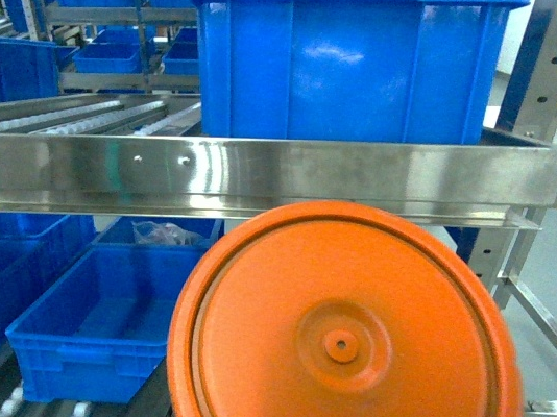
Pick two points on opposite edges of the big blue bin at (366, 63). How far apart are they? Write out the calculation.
Real size ≈ 32.1 cm
Edges: (198, 63), (495, 63)
Size in pixels = 495 - 198 = 297 px
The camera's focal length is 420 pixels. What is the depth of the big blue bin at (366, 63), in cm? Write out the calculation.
Depth = focal length × real size / size in pixels = 420 × 32.1 / 297 = 45.4 cm
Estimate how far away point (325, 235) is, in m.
0.067
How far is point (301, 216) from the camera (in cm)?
6.8
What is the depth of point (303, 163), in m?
0.475
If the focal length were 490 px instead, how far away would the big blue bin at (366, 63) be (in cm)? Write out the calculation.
Depth = focal length × real size / size in pixels = 490 × 32.1 / 297 = 53.0 cm
